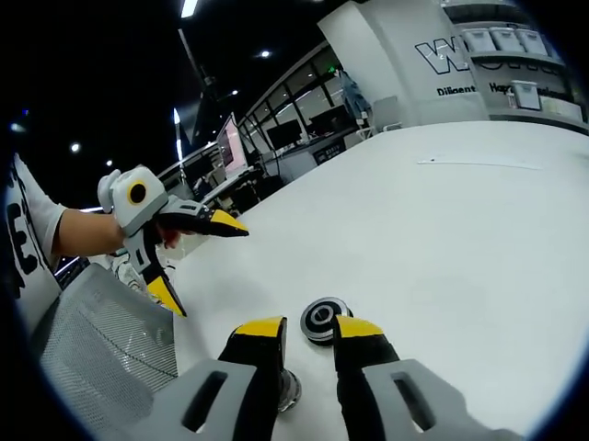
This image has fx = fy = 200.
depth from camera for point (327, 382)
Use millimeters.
about 109 millimeters

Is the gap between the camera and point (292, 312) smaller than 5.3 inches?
no

